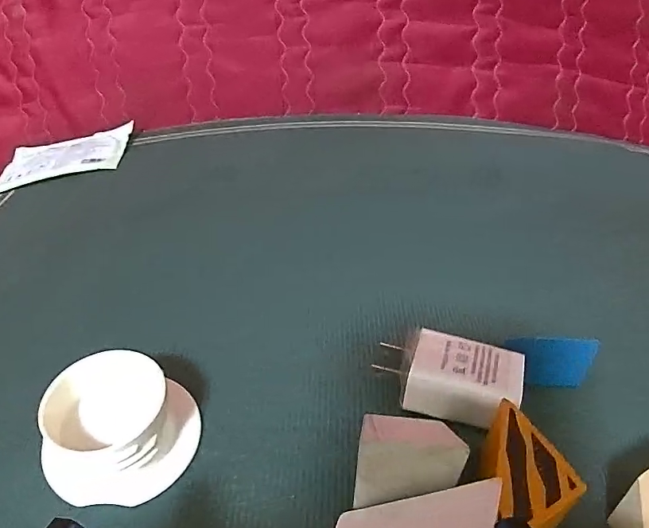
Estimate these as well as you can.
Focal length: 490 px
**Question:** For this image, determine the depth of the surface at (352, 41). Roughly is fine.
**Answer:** 47 cm

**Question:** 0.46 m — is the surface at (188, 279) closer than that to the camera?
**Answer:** yes

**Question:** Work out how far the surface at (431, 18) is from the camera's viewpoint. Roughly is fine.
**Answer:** 46 cm

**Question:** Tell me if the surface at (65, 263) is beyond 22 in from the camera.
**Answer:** no

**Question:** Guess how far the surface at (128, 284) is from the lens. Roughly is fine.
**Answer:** 25 cm

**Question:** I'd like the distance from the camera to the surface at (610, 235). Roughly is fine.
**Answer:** 30 cm

